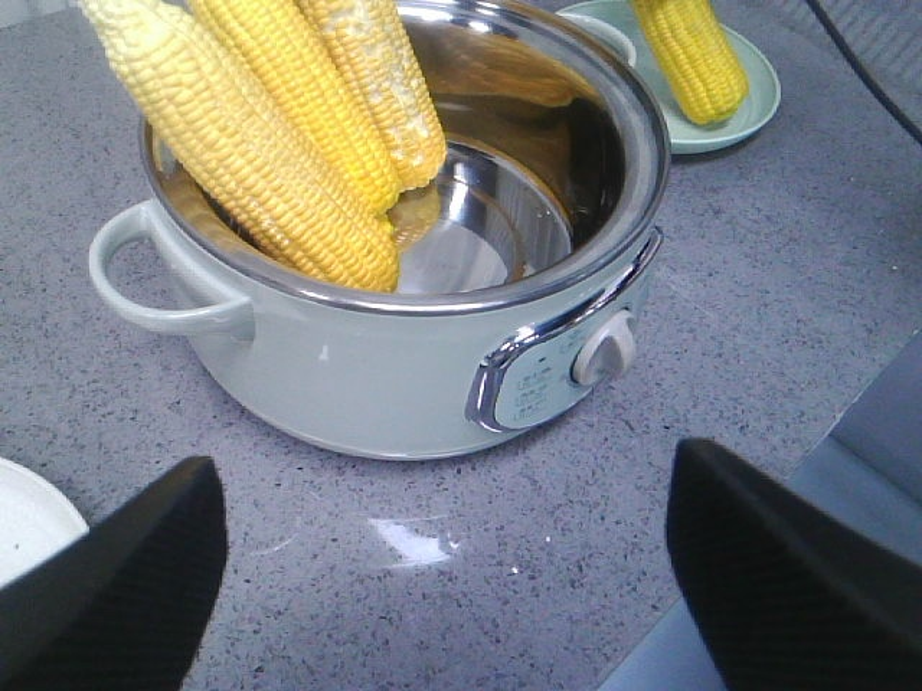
the pot axial distance ahead of gripper (centimeters): 14.9
lateral move to align with the white plate at (39, 521) (centimeters): 17.7 to the left
the pot L/R of the gripper: right
